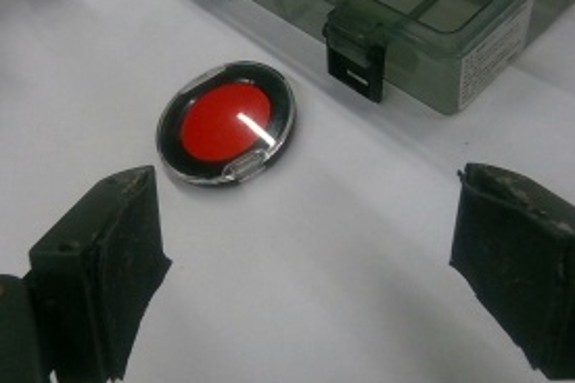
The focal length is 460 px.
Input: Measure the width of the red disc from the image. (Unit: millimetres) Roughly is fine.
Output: 40 mm
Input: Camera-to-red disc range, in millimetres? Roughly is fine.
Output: 192 mm
